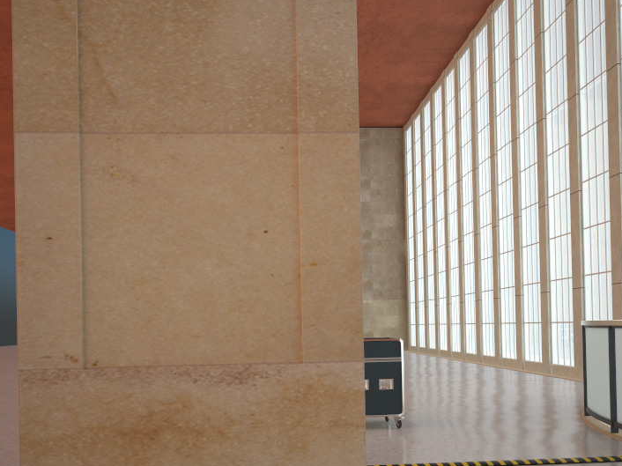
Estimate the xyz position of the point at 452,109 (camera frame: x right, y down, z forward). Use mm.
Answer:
(8475, -7329, 47509)

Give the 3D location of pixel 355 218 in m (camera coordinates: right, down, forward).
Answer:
(0.40, -0.13, 7.08)

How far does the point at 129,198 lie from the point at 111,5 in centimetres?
172

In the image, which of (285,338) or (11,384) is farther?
(11,384)

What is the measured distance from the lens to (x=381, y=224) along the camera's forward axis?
61.9 meters

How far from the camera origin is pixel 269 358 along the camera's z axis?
691cm

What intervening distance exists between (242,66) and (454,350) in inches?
1633

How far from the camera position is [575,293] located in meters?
28.3

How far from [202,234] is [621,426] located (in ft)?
25.1

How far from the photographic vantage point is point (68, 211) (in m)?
6.92

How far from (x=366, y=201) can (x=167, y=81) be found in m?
55.2

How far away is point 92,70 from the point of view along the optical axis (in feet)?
23.4

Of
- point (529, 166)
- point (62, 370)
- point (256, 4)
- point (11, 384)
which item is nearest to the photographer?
point (62, 370)

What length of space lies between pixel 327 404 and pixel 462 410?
9.37 meters

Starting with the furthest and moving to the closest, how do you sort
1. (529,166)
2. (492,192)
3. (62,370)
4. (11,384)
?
(492,192)
(529,166)
(11,384)
(62,370)

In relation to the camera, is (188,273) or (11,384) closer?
(188,273)

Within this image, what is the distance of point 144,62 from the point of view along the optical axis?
282 inches

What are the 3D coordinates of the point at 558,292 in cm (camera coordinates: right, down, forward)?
(971, 231, 3034)

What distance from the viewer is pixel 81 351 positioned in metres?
6.78

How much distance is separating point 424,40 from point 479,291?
46.6 feet

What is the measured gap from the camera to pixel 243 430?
6.79 metres

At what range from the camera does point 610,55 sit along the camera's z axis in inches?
1020

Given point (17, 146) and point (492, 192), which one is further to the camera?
point (492, 192)
